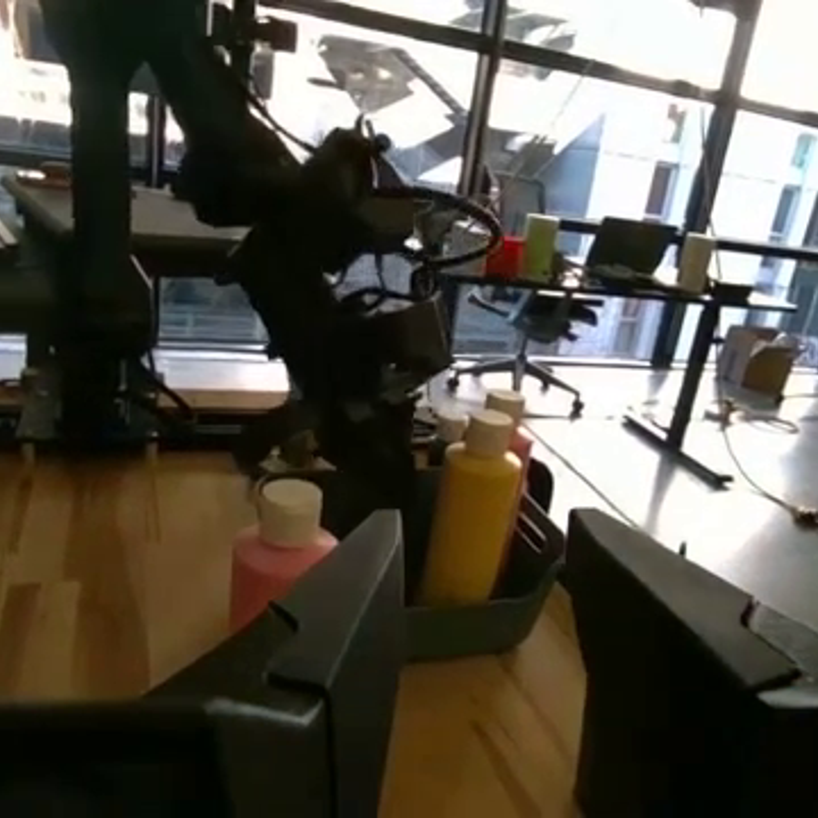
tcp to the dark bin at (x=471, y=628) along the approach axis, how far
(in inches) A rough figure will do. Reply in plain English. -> Moving straight along its axis, the tool tip reaches the level of the dark bin at (x=471, y=628) after 12 inches.
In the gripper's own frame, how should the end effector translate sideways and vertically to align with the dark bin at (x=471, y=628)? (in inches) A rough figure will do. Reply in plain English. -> To line the gripper up with the dark bin at (x=471, y=628) in its own frame, it should move 1 inch to the right and 10 inches down.
